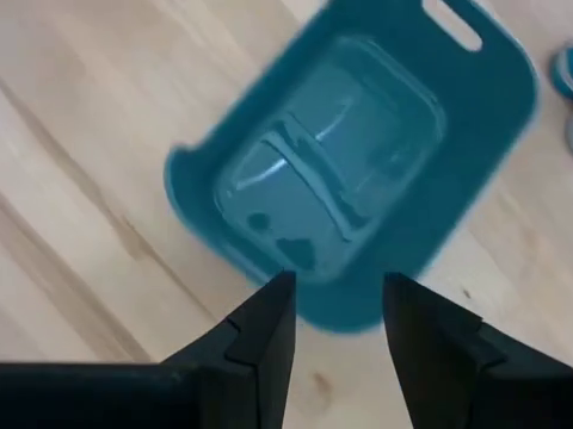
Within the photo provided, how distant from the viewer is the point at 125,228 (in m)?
0.266

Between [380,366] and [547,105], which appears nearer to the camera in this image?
[380,366]

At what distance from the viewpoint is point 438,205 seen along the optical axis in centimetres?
25.7

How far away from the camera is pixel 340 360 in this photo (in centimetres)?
27.9

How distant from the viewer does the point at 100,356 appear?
259mm

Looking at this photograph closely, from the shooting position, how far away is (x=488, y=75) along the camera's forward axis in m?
0.246

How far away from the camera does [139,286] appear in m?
0.265

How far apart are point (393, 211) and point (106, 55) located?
23.1cm

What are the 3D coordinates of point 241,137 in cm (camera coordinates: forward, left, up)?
(26.9, 3.0, 5.3)

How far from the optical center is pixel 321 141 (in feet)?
0.932

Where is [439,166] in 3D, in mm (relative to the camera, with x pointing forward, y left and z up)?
(282, -114, 36)

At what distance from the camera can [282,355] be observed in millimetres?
76

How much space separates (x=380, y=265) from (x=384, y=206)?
47mm

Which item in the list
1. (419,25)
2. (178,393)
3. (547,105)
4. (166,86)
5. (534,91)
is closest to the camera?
(178,393)

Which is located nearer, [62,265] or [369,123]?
[62,265]

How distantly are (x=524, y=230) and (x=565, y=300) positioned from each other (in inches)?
2.68

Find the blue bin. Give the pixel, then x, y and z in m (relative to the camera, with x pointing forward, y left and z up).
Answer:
[400,107], at (0.293, -0.088, 0.082)

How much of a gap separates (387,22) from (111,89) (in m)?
0.196
